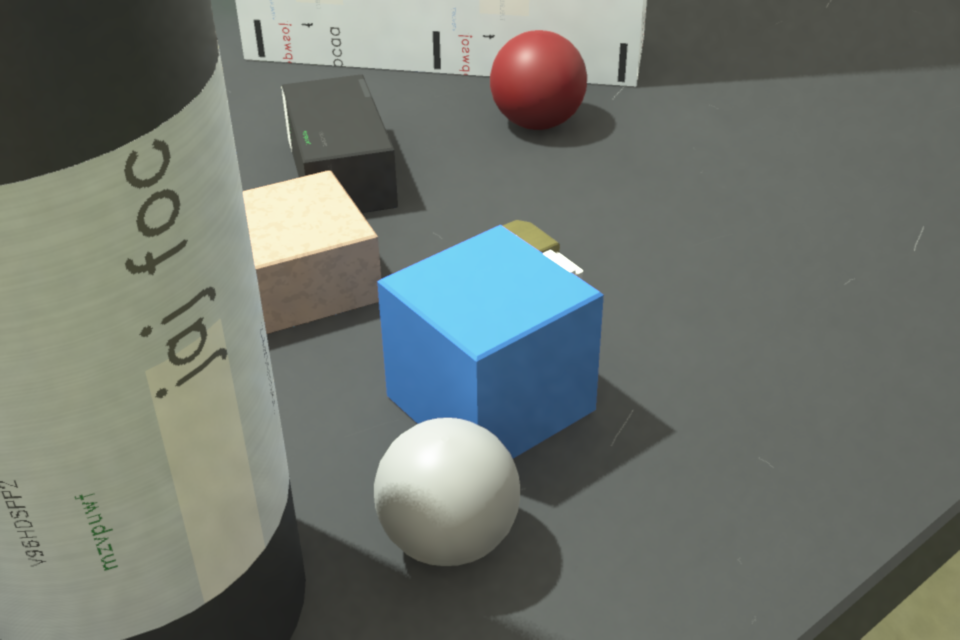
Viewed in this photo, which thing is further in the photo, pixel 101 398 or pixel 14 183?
pixel 101 398

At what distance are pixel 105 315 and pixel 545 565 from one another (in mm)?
157

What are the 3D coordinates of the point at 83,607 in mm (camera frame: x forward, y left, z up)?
(241, 84, -61)

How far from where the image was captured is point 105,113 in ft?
0.604

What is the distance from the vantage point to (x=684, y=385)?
37.3 centimetres

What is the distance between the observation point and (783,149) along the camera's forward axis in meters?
0.492

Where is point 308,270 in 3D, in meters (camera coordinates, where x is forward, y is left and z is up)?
(0.388, 0.058, 0.017)

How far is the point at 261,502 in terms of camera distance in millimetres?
263

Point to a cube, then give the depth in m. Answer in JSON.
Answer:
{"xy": [492, 339], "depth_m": 0.318}

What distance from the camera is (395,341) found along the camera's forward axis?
34.8 cm

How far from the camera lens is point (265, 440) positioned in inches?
10.20

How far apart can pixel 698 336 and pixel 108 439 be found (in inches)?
9.03

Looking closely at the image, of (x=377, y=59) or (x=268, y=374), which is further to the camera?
(x=377, y=59)

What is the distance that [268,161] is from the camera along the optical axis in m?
0.490

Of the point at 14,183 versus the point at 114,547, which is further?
the point at 114,547

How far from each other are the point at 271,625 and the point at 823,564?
15.0 cm

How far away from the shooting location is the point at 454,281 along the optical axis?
33.9 cm

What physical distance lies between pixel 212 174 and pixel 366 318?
0.192 m
